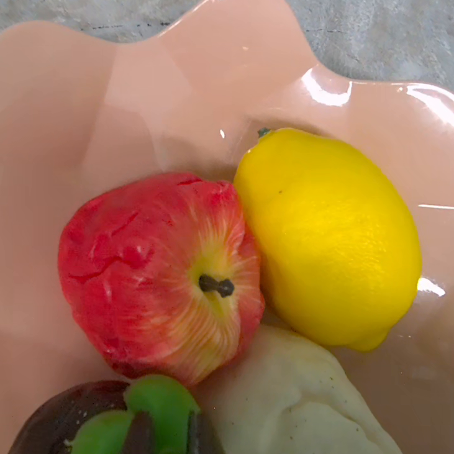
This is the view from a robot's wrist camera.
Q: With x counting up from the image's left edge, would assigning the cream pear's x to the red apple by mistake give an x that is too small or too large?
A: too large
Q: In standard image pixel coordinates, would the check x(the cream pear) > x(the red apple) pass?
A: yes
